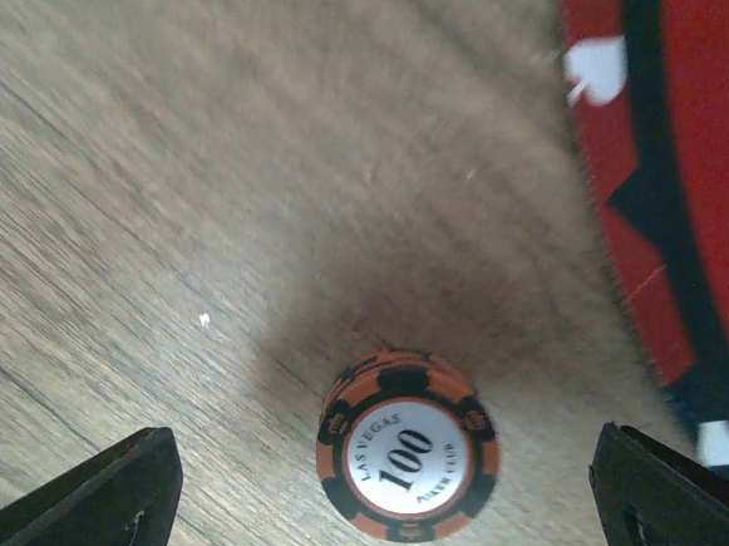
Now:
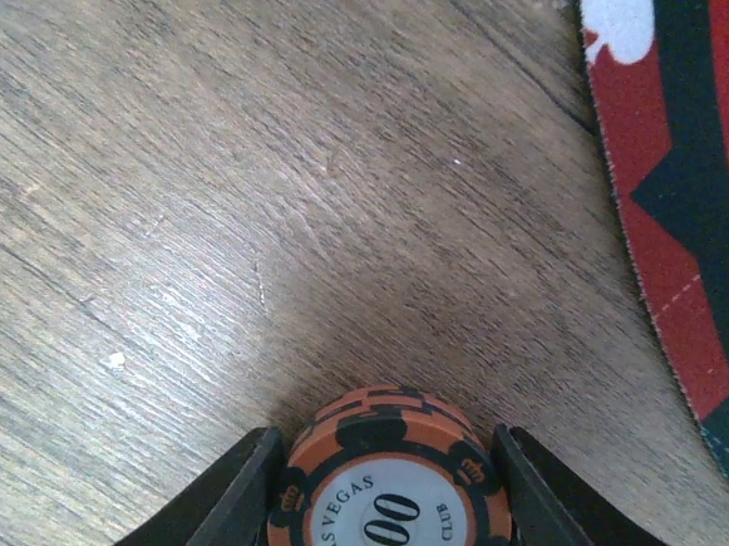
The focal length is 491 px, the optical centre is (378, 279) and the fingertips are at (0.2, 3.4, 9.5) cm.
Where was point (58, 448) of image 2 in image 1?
[155, 387]
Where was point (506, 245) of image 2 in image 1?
[508, 239]
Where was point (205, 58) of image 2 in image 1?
[284, 93]
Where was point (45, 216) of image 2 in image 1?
[160, 208]
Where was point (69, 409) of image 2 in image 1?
[166, 357]
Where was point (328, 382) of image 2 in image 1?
[364, 343]
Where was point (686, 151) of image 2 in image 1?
[649, 170]
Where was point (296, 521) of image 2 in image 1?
[338, 442]
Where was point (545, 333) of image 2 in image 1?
[538, 311]
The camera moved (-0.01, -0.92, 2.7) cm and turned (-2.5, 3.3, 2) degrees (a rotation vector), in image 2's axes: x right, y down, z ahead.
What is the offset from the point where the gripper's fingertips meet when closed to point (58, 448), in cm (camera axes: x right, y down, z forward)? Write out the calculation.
Match in image 1: (155, 387)
Lens distortion: small
Without the rotation = (155, 387) rotated by (2.5, -3.3, -2) degrees = (126, 376)
Shift in y = 376 - 448 = -72 px
Pixels from centre = 376 - 279 = 97 px
Depth = (focal length * move down - pixels from centre * move ahead) / shift = (491 * (-0.92) - 97 * 2.7) / (-72) = (-451.72 - 261.9) / (-72) = -713.62 / (-72) = 9.9 cm
Right of the camera ~ -6.6 cm
Down from the camera ~ 3.5 cm
Offset = (right, down, depth) - fingertips = (-6.6, 3.5, 9.9) - (0.2, 3.4, 9.5) = (-6.8, 0.1, 0.4) cm
Would the fingertips close on that exact spot? no
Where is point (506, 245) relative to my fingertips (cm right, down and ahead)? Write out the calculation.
Match in image 1: (508, 239)
Lens distortion: small
Without the rotation = (508, 239) rotated by (2.5, -3.3, -2) degrees = (477, 214)
Shift in y = 214 - 245 = -31 px
Pixels from centre = 214 - 279 = -65 px
Depth = (focal length * move down - pixels from centre * move ahead) / shift = (491 * (-0.92) - (-65) * 2.7) / (-31) = (-451.72 - (-175.5)) / (-31) = -276.22 / (-31) = 8.9 cm
Right of the camera = (x - centre x) * depth / focal length = (506 - 378) * 8.9 / 491 = 2.3 cm
Down from the camera = (y - centre y) * depth / focal length = (245 - 279) * 8.9 / 491 = -0.6 cm
Offset = (right, down, depth) - fingertips = (2.3, -0.6, 8.9) - (0.2, 3.4, 9.5) = (2.1, -4.0, -0.6) cm
Would the fingertips close on that exact spot? no
